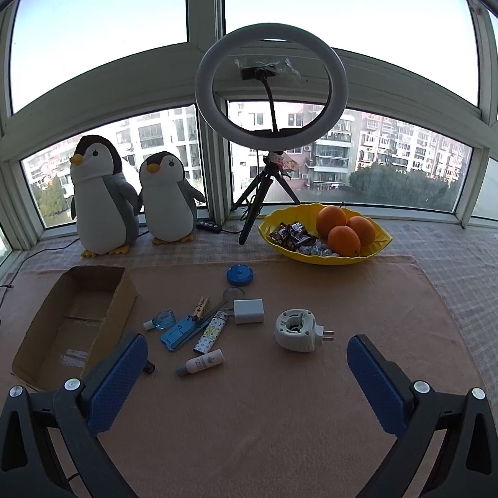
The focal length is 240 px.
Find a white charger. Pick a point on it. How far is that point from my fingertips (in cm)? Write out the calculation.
Where the fingertips would meet: at (248, 331), depth ≈ 12.9 cm
White charger: at (249, 311), depth ≈ 36.6 cm
Ahead = object depth − fingertip depth = 36.6 − 12.9 = 23.7 cm
Right of the fingertips ≈ 0.4 cm
Down from the fingertips ≈ 3.5 cm
Total distance = √(ahead² + right² + down²) = √(23.7² + 0.4² + 3.5²) = 24.0 cm
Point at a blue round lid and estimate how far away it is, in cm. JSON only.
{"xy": [240, 275], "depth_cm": 44.1}
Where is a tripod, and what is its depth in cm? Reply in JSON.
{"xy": [267, 172], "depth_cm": 47.6}
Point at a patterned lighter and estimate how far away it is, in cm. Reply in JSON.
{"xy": [212, 332], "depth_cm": 35.1}
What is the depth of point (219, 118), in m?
0.358
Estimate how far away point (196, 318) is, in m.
0.363
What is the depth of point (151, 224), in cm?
52.0
